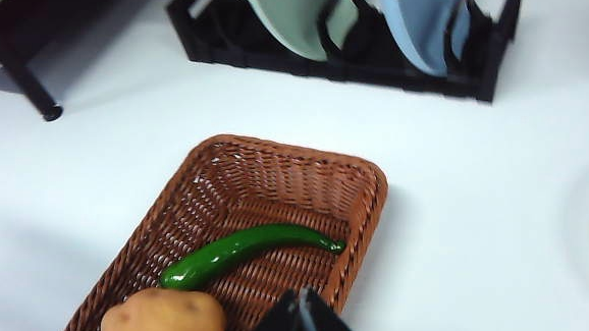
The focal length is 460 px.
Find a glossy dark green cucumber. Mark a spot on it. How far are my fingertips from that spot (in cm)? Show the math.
Where the fingertips would meet: at (300, 301), depth ≈ 13.4 cm
Glossy dark green cucumber: at (189, 274), depth ≈ 38.4 cm
Forward = object depth - fingertip depth = 38.4 - 13.4 = 25.0 cm
Right of the fingertips ≈ -9.3 cm
Down from the fingertips ≈ 2.6 cm
Total distance = √(forward² + right² + down²) = √(25.0² + (-9.3)² + 2.6²) = 26.8 cm
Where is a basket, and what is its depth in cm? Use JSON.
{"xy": [236, 182], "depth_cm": 46.5}
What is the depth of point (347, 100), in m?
0.545
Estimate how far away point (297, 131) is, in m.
0.531
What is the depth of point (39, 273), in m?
0.481
